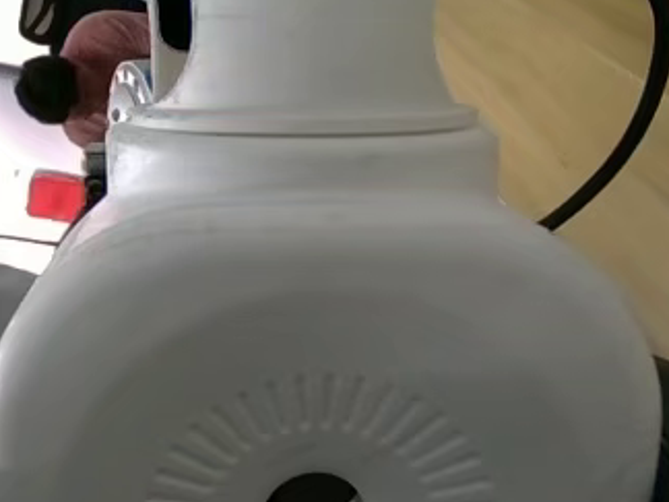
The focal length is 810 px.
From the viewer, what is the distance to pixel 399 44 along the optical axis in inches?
2.74

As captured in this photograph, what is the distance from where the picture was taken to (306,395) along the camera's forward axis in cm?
6.6

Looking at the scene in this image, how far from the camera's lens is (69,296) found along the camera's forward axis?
6.2 centimetres

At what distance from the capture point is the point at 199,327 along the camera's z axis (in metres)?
0.062

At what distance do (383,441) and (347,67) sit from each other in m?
0.031

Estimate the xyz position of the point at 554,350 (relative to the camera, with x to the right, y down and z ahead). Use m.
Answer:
(0.017, 0.008, 0.068)

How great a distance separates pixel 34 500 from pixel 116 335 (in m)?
0.016

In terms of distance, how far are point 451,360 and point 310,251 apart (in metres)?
0.014

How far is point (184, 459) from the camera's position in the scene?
65 mm

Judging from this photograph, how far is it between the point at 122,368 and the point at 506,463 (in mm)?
32

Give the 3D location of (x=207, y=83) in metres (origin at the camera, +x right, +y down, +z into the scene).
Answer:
(-0.011, -0.014, 0.069)

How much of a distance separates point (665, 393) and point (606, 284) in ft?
0.054

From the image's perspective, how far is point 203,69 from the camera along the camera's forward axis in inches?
2.73

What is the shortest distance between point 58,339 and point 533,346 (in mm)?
38

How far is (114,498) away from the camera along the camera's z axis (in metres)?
0.064

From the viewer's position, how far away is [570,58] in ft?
1.617

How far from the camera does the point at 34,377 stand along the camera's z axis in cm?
6.2

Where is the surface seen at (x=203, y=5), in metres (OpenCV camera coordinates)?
(-0.011, -0.021, 0.069)
